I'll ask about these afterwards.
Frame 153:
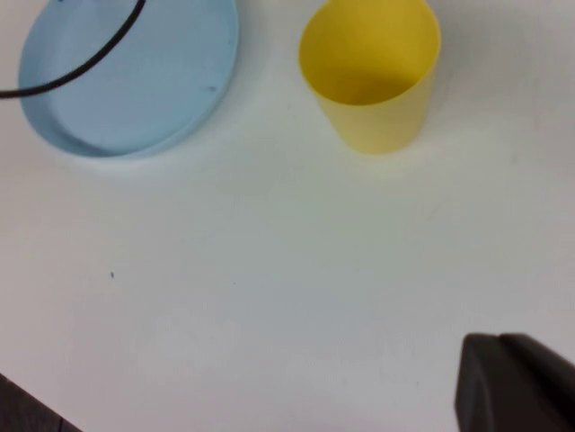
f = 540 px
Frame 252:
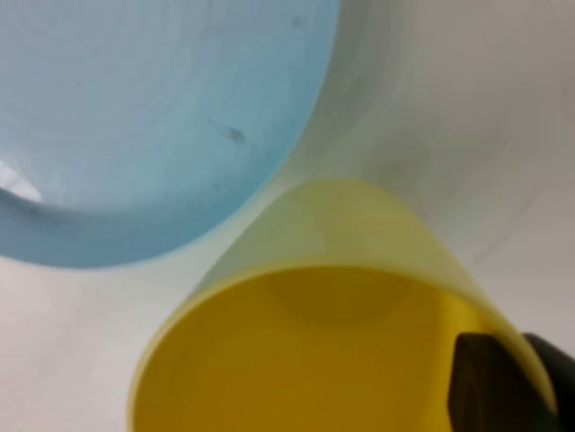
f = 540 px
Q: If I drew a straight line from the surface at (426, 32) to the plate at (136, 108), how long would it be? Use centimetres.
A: 10.0 cm
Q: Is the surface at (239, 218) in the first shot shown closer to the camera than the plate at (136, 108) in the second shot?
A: no
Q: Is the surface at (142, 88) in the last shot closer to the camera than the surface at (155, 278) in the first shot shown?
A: yes
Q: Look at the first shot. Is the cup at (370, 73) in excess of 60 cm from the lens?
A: no
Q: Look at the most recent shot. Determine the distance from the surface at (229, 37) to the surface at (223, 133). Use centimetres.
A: 3.2 cm
